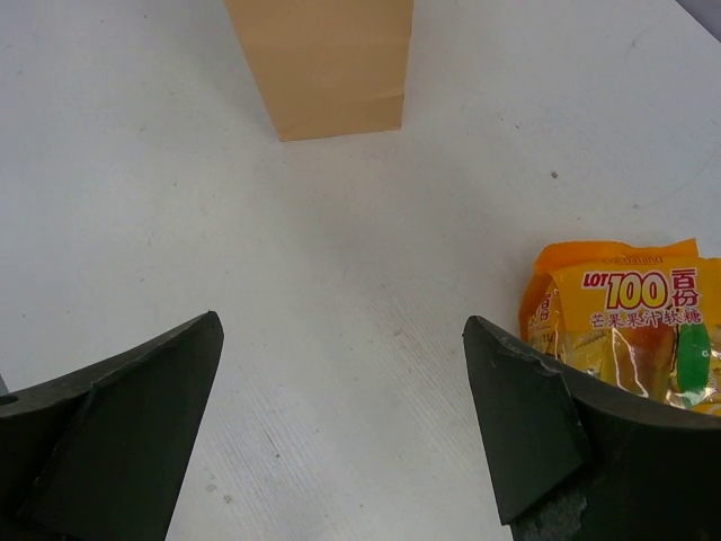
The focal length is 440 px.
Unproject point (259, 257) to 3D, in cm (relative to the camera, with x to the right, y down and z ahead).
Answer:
(-8.6, -1.7, 37.5)

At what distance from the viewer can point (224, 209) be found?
38.6 cm

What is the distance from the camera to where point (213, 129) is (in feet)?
1.329

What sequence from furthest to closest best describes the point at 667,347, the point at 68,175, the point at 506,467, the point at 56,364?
the point at 68,175, the point at 56,364, the point at 667,347, the point at 506,467

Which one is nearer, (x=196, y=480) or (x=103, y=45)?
(x=196, y=480)

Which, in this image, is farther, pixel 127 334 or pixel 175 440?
pixel 127 334

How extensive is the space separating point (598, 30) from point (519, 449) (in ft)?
1.533

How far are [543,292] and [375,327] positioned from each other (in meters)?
0.131

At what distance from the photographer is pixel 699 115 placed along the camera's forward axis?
39.9 centimetres

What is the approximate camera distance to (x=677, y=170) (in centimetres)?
38.6

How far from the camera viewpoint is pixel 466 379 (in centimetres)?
34.7

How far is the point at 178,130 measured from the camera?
406 mm

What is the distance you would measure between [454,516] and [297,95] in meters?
0.339

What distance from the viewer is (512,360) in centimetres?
10.5

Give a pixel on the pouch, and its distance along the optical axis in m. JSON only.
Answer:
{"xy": [631, 328], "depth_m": 0.294}

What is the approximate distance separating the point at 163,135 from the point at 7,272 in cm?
17.9

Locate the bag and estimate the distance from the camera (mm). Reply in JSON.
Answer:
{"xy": [320, 63], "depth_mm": 310}

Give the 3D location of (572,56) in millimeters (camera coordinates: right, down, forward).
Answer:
(202, -209, 415)

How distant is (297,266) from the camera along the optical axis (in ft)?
1.221
